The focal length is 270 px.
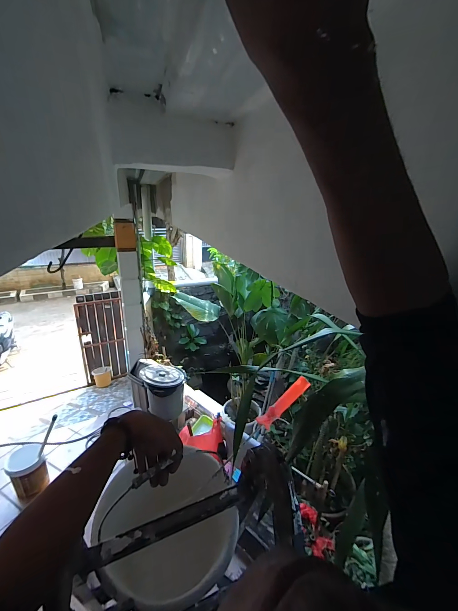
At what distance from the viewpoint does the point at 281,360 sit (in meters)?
1.959

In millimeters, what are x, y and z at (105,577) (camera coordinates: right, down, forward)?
(-214, 471, 467)

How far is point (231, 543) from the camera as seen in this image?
1.744 ft

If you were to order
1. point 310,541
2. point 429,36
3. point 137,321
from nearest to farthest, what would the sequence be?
1. point 429,36
2. point 310,541
3. point 137,321

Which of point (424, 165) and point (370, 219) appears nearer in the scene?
point (370, 219)

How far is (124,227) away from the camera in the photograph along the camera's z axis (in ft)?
8.064

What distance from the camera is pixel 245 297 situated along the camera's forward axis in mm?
2324

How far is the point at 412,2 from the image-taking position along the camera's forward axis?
0.294 metres

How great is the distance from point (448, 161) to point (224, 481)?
0.711 metres

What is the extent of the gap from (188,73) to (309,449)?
74.4 centimetres

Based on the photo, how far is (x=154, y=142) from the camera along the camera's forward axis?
32.73 inches

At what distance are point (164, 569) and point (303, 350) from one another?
91.76 inches

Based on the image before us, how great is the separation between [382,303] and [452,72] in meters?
0.250

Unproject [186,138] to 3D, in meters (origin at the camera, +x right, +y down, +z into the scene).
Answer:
(-0.134, -0.523, 0.846)

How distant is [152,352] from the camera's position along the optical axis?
283.7cm

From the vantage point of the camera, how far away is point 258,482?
50.9cm

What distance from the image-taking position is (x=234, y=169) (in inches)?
33.45

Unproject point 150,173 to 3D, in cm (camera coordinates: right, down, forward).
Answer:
(-65.6, -110.4, 225.5)

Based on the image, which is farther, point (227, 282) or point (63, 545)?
point (227, 282)

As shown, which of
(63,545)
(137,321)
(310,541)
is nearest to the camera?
(63,545)

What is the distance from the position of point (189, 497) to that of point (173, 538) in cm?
13.5

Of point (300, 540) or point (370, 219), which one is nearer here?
point (370, 219)

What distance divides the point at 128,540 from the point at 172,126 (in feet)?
3.311
